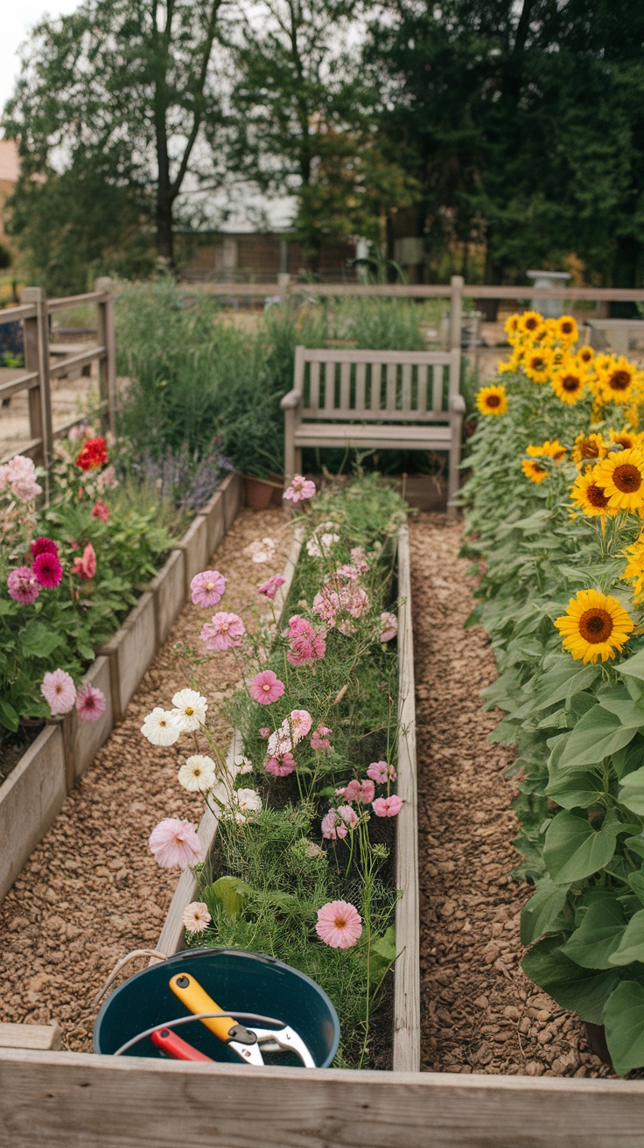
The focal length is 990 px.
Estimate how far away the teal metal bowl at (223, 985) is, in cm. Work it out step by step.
Edge pixels: (101, 1007), (339, 1025)
Real size across the line of sight: about 34.2 cm
Apparent size = sqrt((339 - 101)^2 + (1025 - 1007)^2) = 239 px
Distance = focal length * real size / apparent size = 990 * 34.2 / 239 = 141.7 cm
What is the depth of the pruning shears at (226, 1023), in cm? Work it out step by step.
Edge pixels: (170, 989), (315, 1065)
Real size across the line of sight: about 20.6 cm
Apparent size = sqrt((315 - 170)^2 + (1065 - 989)^2) = 164 px
Distance = focal length * real size / apparent size = 990 * 20.6 / 164 = 124.4 cm
